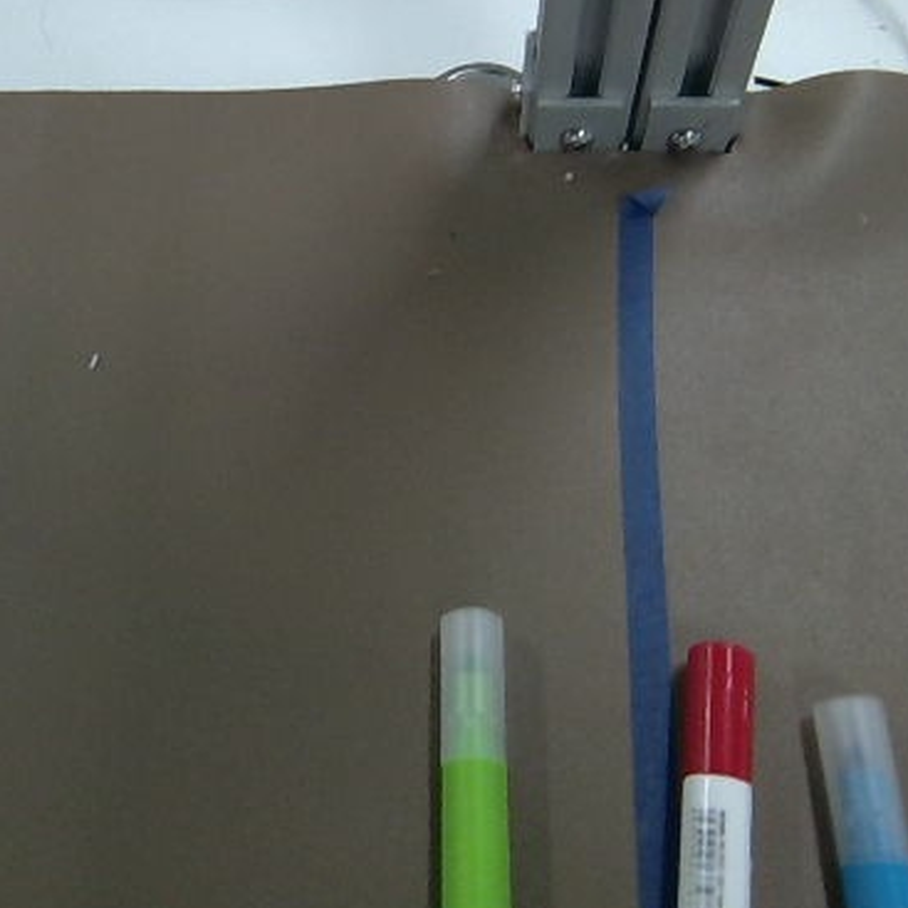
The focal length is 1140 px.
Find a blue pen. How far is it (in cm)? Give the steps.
Location: (849, 723)
Opposite edges: (834, 828), (905, 817)
Span in pixels = √((905 − 834)² + (828 − 817)²) = 72 px
True span ≈ 1.7 cm
Depth = focal length × true span / span in pixels = 1140 × 1.7 / 72 = 26.9 cm
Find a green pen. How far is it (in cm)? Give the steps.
Location: (476, 877)
Opposite edges: (441, 776), (505, 776)
Span in pixels = 505 − 441 = 64 px
True span ≈ 1.6 cm
Depth = focal length × true span / span in pixels = 1140 × 1.6 / 64 = 28.5 cm
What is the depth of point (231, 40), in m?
0.586
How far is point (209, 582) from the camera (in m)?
0.327
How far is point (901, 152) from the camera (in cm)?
37.3
